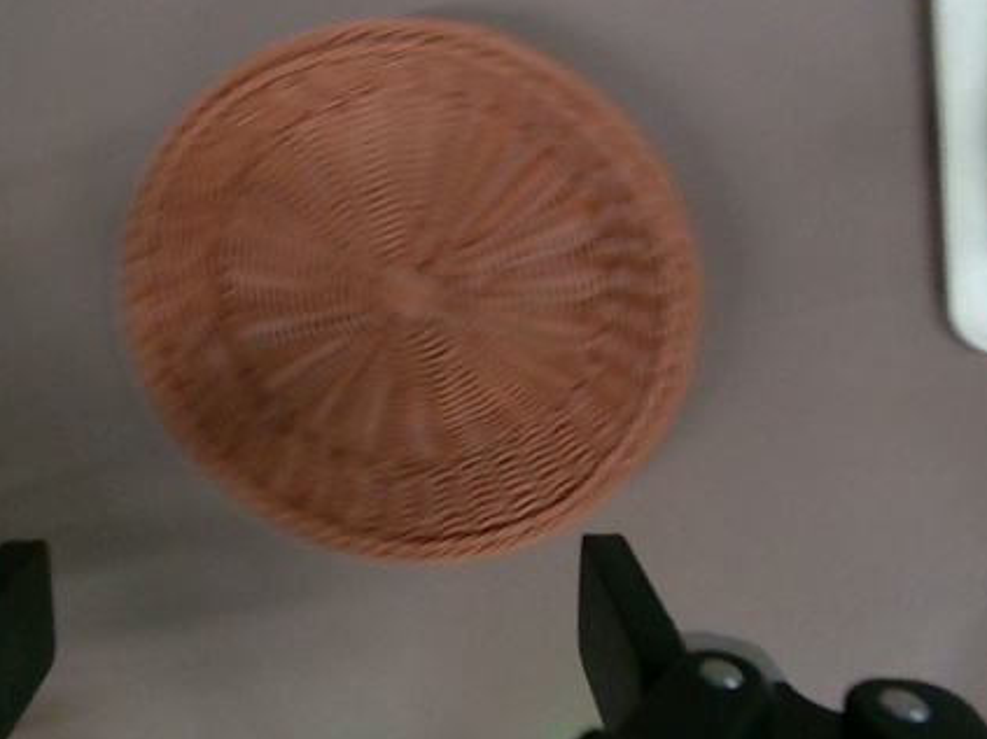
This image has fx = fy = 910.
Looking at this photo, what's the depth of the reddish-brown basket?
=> 50 cm
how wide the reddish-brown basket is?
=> 29 cm
